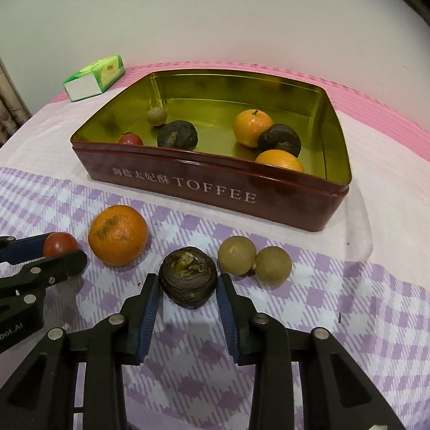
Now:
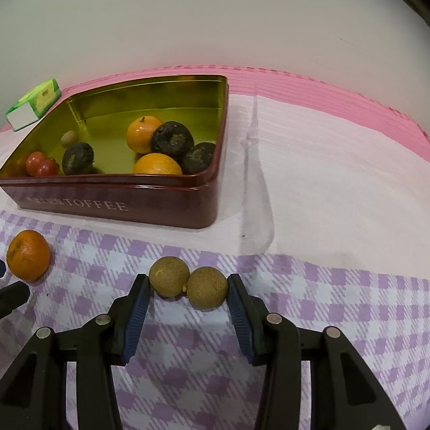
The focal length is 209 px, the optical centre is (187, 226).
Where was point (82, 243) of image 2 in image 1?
[190, 230]
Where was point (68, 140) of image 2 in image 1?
[157, 115]
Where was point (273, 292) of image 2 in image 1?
[373, 296]
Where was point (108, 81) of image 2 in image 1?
[180, 67]
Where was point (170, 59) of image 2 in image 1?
[246, 56]
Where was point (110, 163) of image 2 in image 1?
[210, 149]
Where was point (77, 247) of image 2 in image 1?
[182, 233]
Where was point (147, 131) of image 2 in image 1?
[257, 125]
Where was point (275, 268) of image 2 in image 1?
[373, 276]
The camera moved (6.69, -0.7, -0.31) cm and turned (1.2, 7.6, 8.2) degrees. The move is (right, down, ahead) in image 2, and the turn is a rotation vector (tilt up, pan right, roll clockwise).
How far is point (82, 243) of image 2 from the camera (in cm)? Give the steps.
Same point in image 1: (190, 230)
Lens distortion: too large to triangulate
Depth: about 15.4 cm
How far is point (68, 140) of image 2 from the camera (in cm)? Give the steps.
Same point in image 1: (157, 115)
Lens distortion: too large to triangulate
Depth: about 21.2 cm
